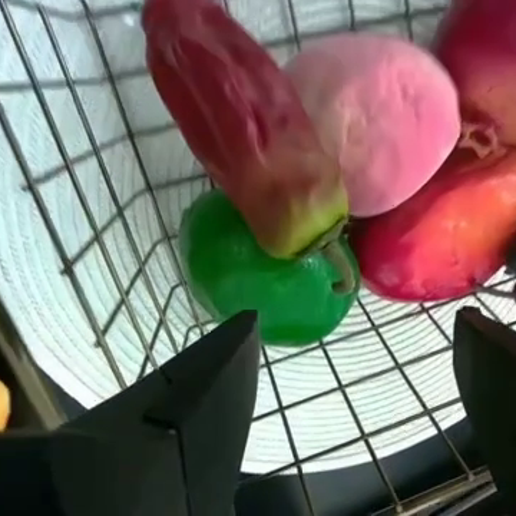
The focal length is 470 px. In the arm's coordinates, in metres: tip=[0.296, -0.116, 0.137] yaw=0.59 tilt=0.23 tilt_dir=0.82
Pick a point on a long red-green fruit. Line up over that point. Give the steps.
Long red-green fruit: at (241, 123)
Going straight down, the gripper lands at: (312, 252)
Gap right in the image ≈ -0.023 m
Gap up in the image ≈ 0.044 m
Image right, in the arm's axes = (cos(yaw), sin(yaw)) = (cos(0.59), sin(0.59)) = (0.831, 0.556)
Image up, in the arm's axes = (-sin(yaw), cos(yaw)) = (-0.556, 0.831)
Move = gap right * image right + gap up * image up = -0.023 * (0.831, 0.556) + 0.044 * (-0.556, 0.831) = (-0.044, 0.024) m
Goal = tip + move = (0.296, -0.116) + (-0.044, 0.024) = (0.252, -0.092) m
Distance to move = sqrt((-0.044)^2 + 0.024^2) = 0.050 m
Lined up already (within 0.02 m)? 0.050 >= 0.02, so no
